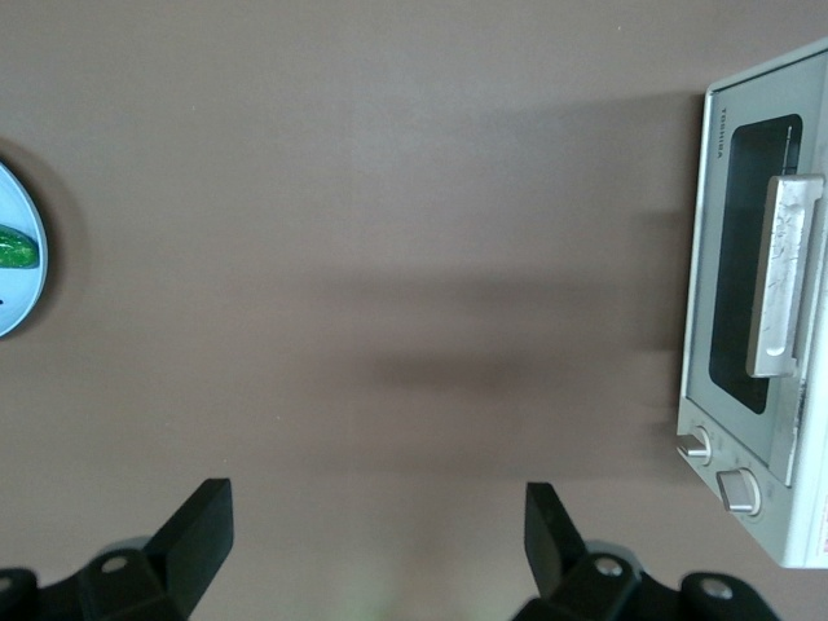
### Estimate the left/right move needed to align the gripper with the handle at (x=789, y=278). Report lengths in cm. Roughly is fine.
From here, 25 cm to the right.

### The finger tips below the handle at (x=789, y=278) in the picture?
Yes.

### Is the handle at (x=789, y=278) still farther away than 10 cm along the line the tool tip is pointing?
yes

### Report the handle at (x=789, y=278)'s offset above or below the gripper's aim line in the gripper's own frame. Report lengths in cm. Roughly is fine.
You'd move 5 cm up.

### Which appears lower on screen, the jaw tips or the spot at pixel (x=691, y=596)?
The spot at pixel (x=691, y=596) is lower in the image.

